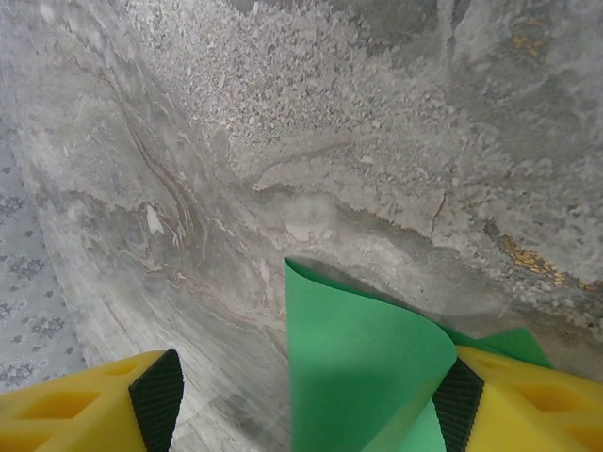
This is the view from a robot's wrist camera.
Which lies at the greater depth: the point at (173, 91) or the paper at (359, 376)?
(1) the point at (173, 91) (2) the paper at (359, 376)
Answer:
1
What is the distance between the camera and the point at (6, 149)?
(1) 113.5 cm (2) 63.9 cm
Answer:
2
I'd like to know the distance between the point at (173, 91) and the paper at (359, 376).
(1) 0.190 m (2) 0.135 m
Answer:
2
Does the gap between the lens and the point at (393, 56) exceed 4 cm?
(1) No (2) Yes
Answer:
2
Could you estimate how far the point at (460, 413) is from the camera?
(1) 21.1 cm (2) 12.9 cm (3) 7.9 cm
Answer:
3
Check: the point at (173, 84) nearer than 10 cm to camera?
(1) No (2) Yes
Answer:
1
